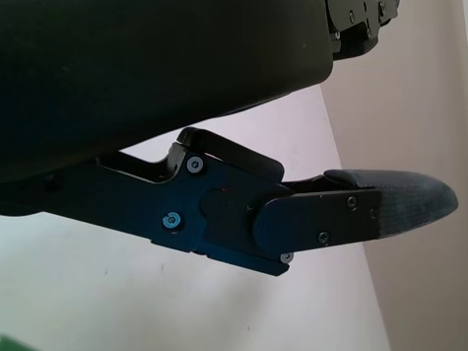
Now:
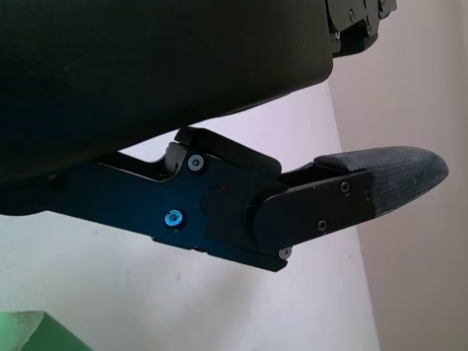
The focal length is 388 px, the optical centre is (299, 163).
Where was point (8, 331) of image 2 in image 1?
out of view
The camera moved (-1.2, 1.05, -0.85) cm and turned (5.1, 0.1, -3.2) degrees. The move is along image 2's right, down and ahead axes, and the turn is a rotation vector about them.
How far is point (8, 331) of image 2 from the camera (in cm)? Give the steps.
Same point in image 1: out of view, so can't triangulate
Depth ~ 10.1 cm
